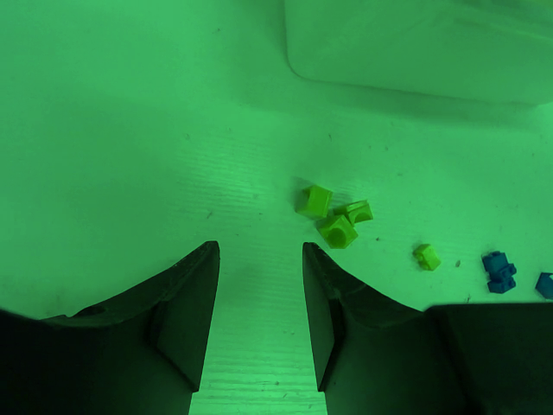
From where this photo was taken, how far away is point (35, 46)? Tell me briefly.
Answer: Estimated at 166 mm.
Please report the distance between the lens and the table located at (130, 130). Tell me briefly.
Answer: It's about 177 mm away.
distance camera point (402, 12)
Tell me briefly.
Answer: I'd say 143 mm.
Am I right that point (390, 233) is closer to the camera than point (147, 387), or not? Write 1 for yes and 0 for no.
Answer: 0
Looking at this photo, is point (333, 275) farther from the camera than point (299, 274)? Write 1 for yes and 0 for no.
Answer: 0
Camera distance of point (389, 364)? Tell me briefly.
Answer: I'd say 51 mm.
